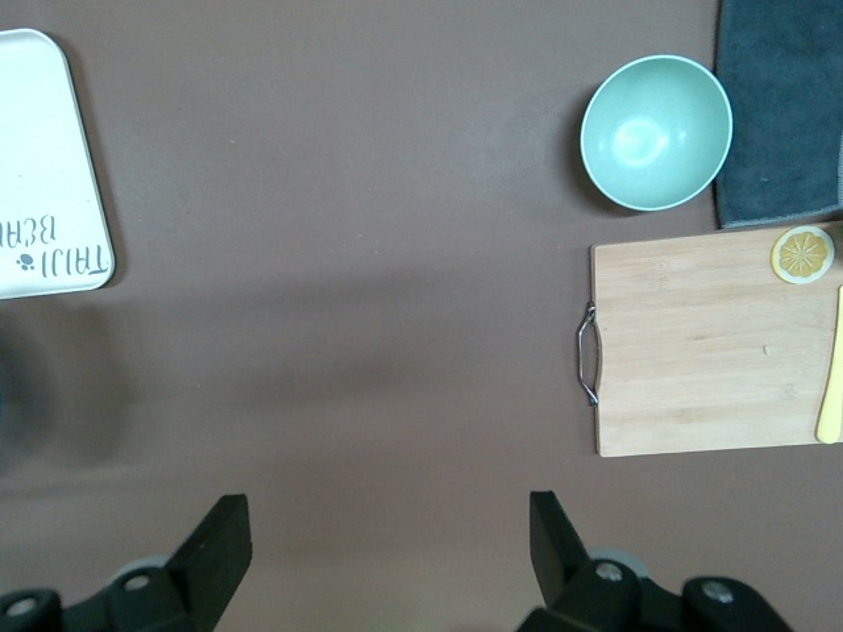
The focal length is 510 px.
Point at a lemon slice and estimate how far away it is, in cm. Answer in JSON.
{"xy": [804, 250], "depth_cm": 50.4}
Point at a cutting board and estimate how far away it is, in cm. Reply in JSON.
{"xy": [715, 348], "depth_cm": 53.2}
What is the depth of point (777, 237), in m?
0.506
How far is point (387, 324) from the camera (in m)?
0.561
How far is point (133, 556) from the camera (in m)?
0.645
